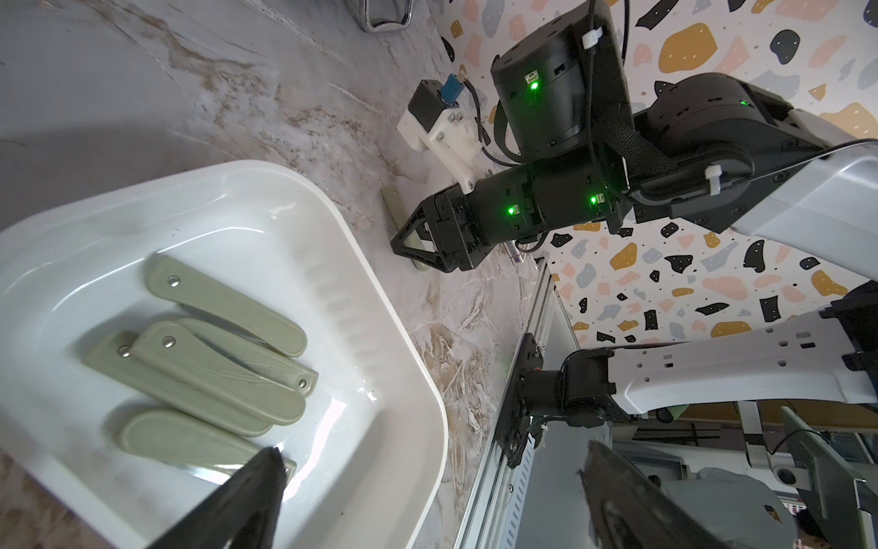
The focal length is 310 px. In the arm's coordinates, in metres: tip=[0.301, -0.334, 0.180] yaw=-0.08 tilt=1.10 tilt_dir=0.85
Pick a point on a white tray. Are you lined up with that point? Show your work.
White tray: pixel (242, 220)
Going straight down, the gripper lands at: (245, 431)
Offset right in the image ≈ -0.024 m
Offset up in the image ≈ 0.126 m
Image right, in the arm's axes = (cos(yaw), sin(yaw)) = (cos(-0.08), sin(-0.08)) = (0.997, -0.080)
Image up, in the arm's axes = (-sin(yaw), cos(yaw)) = (0.080, 0.997)
Move = offset right · image right + offset up · image up = -0.024 · (0.997, -0.080) + 0.126 · (0.080, 0.997) = (-0.014, 0.128) m
Target = tip + move = (0.301, -0.334) + (-0.014, 0.128) = (0.287, -0.206) m
Length of the move = √((-0.014)² + 0.128²) = 0.129 m
Lined up (within 0.02 m)? 0.129 ≥ 0.02, so no
